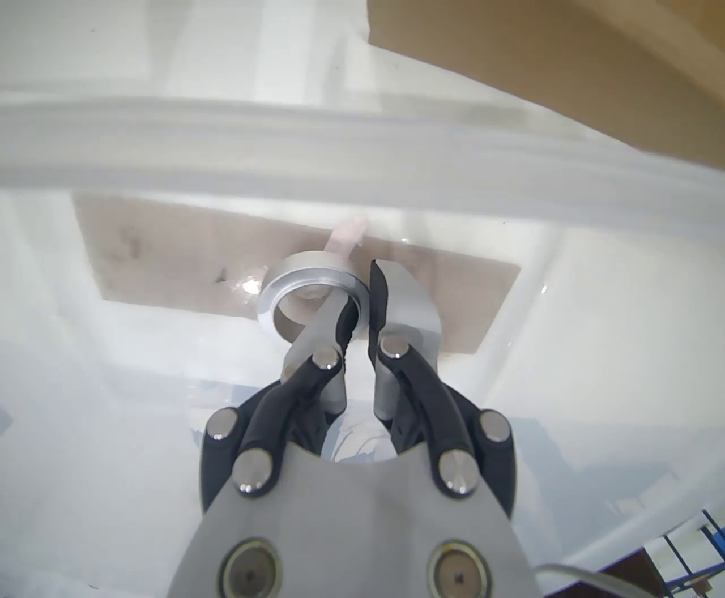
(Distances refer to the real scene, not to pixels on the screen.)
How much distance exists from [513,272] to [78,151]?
0.206 meters

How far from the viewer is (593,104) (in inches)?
3.77

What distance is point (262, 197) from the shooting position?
11.6cm

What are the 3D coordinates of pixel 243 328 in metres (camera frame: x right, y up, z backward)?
(-0.066, -0.023, -0.152)

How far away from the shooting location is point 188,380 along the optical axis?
0.172 meters

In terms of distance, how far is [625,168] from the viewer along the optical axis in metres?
0.113

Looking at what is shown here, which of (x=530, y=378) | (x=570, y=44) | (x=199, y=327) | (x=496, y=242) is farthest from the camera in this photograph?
(x=530, y=378)

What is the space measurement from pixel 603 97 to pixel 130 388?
0.973 feet

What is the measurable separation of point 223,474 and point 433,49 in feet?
0.461

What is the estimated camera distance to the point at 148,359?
0.163 meters

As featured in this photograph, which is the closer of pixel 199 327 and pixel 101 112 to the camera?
pixel 101 112

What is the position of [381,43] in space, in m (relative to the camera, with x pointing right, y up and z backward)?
(0.007, 0.084, -0.089)

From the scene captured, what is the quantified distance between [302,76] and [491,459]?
132 millimetres

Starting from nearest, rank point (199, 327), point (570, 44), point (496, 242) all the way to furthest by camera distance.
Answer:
point (570, 44)
point (496, 242)
point (199, 327)

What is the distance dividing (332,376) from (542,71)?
128mm

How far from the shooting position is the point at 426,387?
0.246 ft

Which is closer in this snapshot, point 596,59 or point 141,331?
point 596,59

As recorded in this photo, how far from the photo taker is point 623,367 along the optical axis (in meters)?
0.181

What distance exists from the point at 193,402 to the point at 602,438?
13.39 inches

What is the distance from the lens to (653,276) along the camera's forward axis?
14.3 centimetres

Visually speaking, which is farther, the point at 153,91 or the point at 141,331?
the point at 141,331

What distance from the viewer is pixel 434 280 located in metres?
0.139

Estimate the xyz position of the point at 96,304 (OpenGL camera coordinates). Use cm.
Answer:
(-14.7, -0.9, -14.1)
